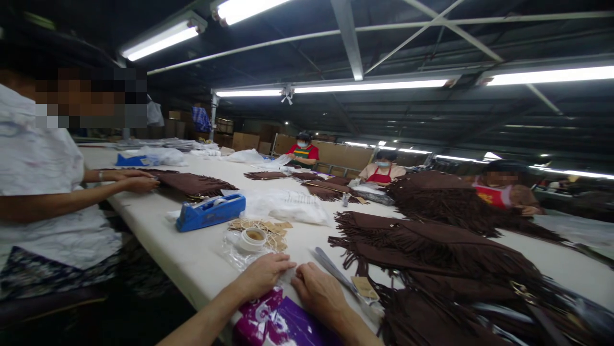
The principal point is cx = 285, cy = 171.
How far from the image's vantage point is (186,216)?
0.462 meters

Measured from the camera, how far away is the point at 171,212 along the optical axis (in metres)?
0.559

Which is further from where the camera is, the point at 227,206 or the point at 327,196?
the point at 327,196

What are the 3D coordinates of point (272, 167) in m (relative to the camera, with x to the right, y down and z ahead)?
(-0.137, -0.062, 1.653)

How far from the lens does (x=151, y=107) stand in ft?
5.177

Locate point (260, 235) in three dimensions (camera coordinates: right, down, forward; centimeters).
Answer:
(-7.5, 25.7, 45.9)

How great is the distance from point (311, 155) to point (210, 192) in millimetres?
1498

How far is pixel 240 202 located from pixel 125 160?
1.029 meters

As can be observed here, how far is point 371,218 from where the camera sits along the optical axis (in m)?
0.669

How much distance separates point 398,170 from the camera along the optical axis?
1.781m

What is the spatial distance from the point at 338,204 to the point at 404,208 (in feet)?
1.518

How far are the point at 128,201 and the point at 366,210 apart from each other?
1.109 m

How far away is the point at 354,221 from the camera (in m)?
0.656

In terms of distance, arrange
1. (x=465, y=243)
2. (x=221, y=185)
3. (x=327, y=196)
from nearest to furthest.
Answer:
(x=465, y=243)
(x=221, y=185)
(x=327, y=196)

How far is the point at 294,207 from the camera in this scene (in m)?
0.644

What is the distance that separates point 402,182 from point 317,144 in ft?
8.537

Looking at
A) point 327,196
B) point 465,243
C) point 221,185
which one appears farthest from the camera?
point 327,196

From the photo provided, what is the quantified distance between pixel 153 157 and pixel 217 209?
930 mm

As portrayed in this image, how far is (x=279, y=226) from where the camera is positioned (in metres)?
0.564

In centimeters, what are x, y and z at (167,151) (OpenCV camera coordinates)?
(-92.6, -21.0, 119.1)

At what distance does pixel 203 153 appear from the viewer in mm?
1779

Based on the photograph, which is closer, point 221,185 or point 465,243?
point 465,243

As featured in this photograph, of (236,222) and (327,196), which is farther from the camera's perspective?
(327,196)
